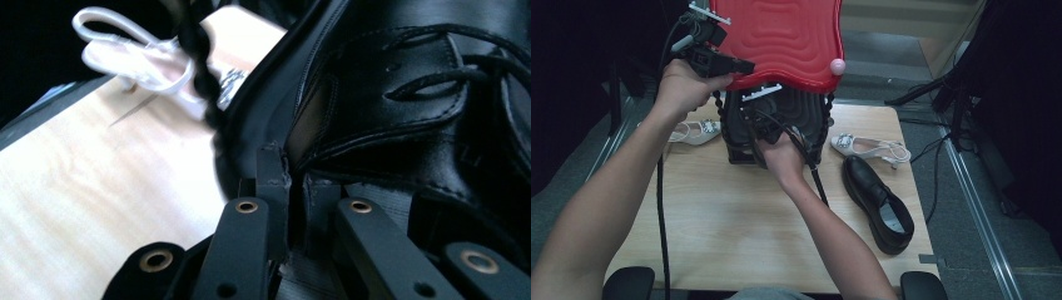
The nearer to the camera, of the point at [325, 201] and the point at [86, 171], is the point at [325, 201].
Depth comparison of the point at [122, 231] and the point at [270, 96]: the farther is the point at [122, 231].
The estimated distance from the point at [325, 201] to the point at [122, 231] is 26.6cm.
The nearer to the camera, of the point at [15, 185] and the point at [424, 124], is the point at [424, 124].
